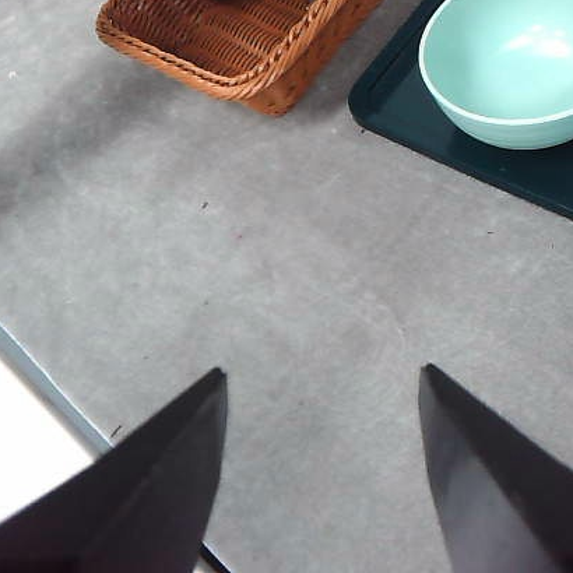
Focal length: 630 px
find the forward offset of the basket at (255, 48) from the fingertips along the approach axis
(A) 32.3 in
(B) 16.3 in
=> (B) 16.3 in
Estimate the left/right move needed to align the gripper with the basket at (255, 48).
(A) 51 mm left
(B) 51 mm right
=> (A) 51 mm left
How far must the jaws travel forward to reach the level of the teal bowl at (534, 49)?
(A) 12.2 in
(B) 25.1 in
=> (A) 12.2 in
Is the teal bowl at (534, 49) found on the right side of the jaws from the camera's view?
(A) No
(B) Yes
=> (B) Yes
